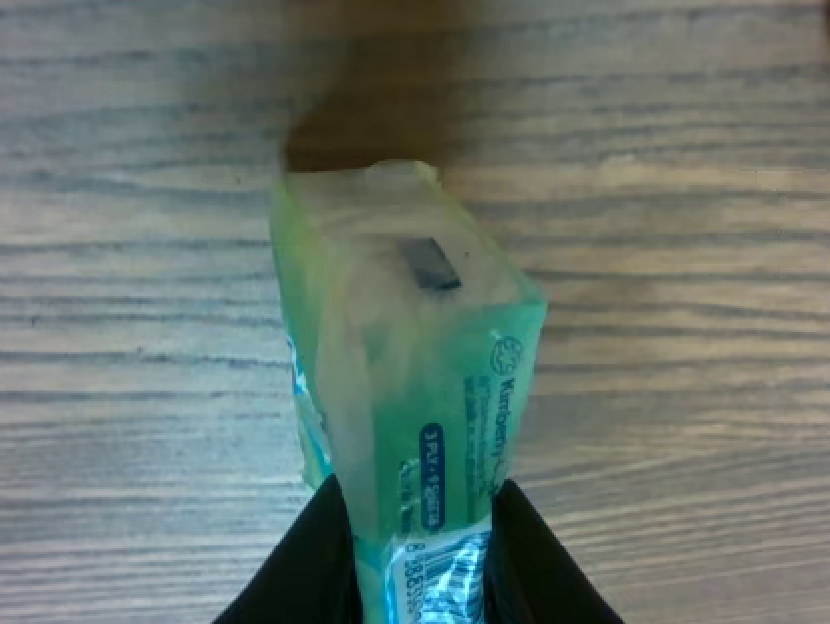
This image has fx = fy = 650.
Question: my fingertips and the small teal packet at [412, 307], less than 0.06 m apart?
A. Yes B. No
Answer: A

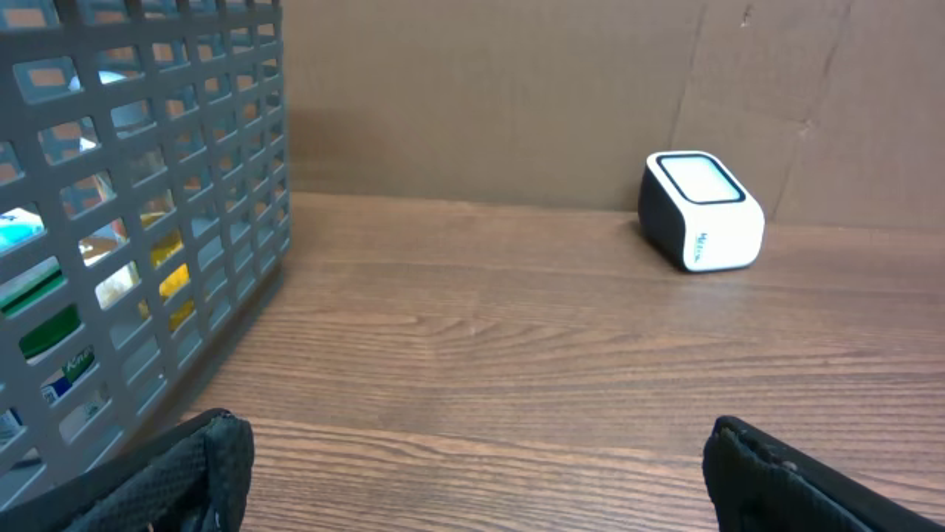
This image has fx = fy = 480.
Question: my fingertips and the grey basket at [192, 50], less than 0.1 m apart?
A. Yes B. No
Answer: B

